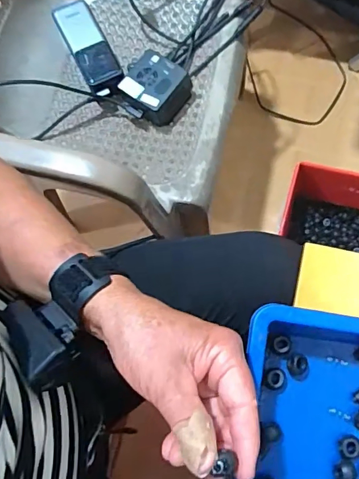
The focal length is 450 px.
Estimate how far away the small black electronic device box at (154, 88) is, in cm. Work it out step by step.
Endpoints: (128, 66), (182, 109)
Physical size ≈ 9.8 cm
Apparent size = √((182 − 128)² + (109 − 66)²) = 69 px
Depth = focal length × physical size / apparent size = 450 × 9.8 / 69 = 63.9 cm
